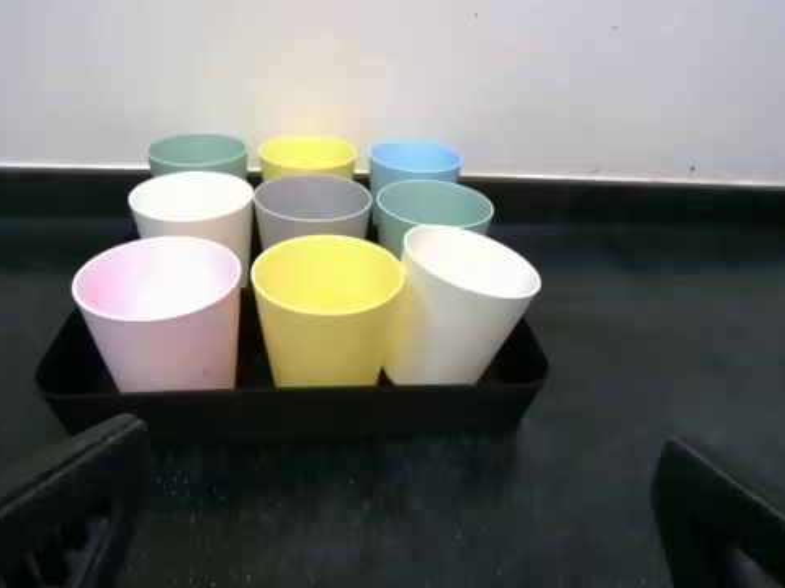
From the viewpoint of this photo, the tilted white cup at (460, 306) is 25.2 cm away.
The approach depth from the fingertips to the black tray at (291, 405) is about 13.6 cm.
The black tray at (291, 405) lies to the gripper's left.
Aligning the TCP with the tilted white cup at (460, 306) requires a shift to the right.
